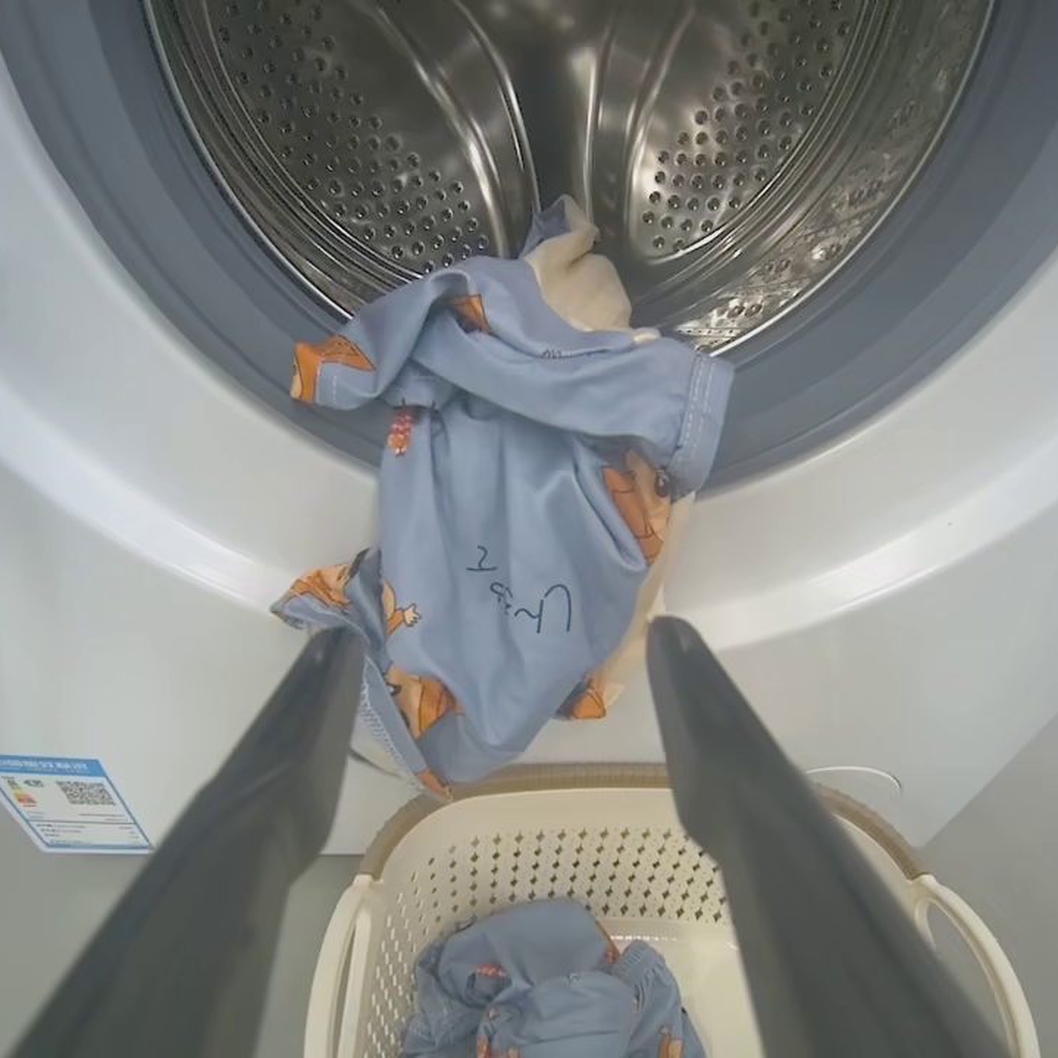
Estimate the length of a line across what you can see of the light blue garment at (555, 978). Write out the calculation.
Actual size ≈ 14.6 cm
Edge pixels: (416, 978), (673, 978)
Size in the image = 673 - 416 = 257 px
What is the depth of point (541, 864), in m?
0.425
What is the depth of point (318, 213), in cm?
54.6
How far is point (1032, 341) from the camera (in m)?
0.256
